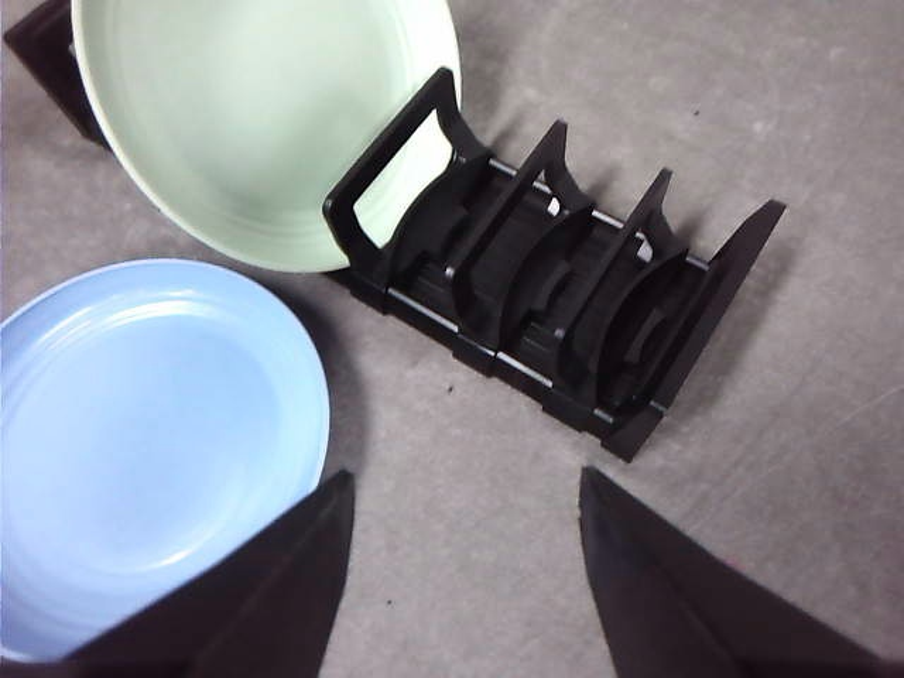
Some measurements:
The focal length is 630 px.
Will a move to the left bring the gripper farther from the blue plate located at 167,403?
A) No B) Yes
A
Locate the black rack located at 510,311 first; is the blue plate located at 167,403 on its left or right side in the image?
A) left B) right
A
Imagine someone sliding the black rack located at 510,311 over to the green plate located at 236,106. Right or left, in the image?
A) right B) left
B
To head to the black rack located at 510,311, should the green plate located at 236,106 move down or up in the image?
A) up B) down
B
